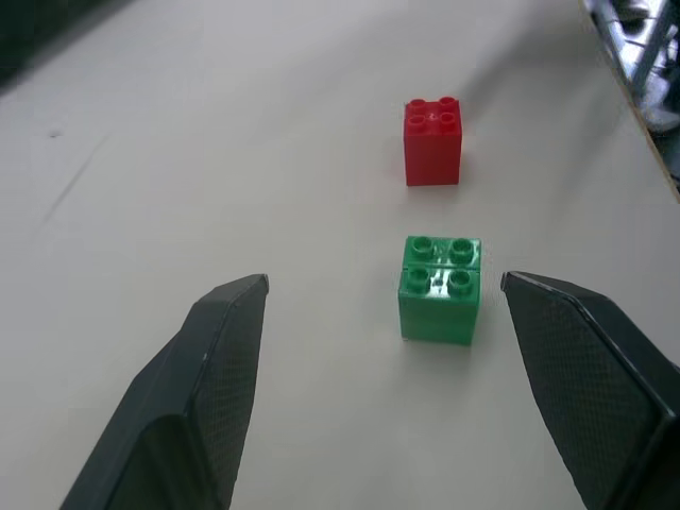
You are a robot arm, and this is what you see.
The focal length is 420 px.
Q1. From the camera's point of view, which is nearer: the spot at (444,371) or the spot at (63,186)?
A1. spot at (444,371)

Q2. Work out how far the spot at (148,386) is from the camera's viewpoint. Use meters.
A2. 0.061

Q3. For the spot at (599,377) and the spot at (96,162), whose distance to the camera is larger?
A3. spot at (96,162)

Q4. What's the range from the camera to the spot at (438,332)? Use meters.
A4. 0.181

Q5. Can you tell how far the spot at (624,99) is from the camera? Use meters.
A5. 0.269

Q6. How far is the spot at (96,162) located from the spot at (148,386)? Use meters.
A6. 0.354

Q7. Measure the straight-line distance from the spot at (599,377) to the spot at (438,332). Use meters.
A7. 0.116

